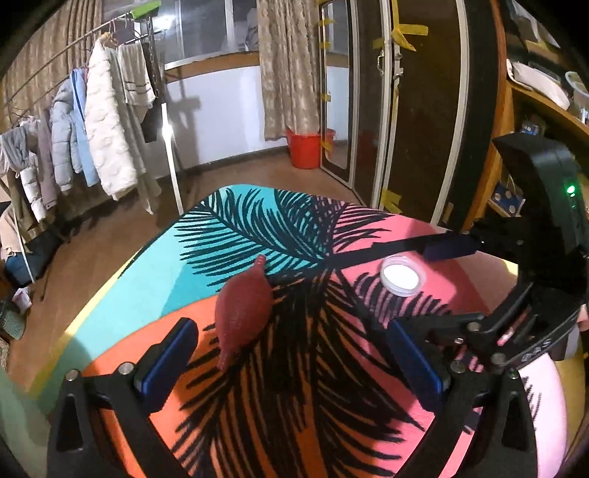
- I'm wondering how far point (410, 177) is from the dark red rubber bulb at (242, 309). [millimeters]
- ~948 mm
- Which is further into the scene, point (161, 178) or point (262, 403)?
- point (161, 178)
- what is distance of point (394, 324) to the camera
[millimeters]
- ~98 mm
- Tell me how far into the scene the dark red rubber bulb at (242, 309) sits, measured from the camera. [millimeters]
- ~136 mm
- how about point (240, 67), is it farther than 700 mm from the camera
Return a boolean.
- true
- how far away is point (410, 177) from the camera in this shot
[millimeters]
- ~826 mm
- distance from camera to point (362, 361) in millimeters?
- ~135 mm
